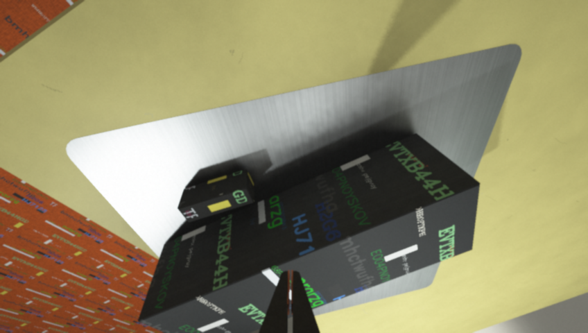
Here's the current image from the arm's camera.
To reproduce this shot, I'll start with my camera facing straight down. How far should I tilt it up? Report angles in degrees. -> 36
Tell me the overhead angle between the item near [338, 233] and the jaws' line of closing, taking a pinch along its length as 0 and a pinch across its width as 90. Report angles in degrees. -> 22
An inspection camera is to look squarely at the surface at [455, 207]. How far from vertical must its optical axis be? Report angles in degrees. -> 0
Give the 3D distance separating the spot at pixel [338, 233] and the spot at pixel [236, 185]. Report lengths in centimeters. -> 8.4
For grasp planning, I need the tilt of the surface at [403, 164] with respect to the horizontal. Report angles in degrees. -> 90
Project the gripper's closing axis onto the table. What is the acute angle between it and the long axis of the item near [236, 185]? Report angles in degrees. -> 13
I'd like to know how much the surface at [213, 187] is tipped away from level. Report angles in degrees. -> 90
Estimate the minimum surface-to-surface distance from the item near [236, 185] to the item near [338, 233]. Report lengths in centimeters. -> 2.2
